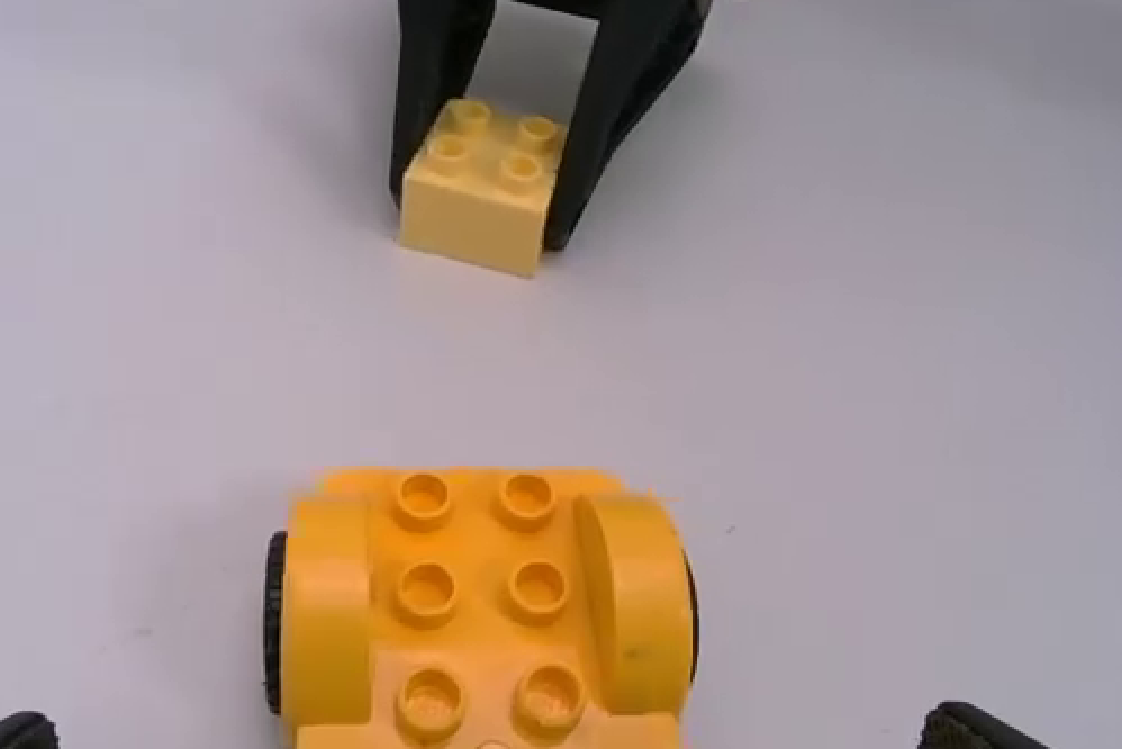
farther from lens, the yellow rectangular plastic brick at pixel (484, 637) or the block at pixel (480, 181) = block
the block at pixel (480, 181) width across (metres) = 0.032
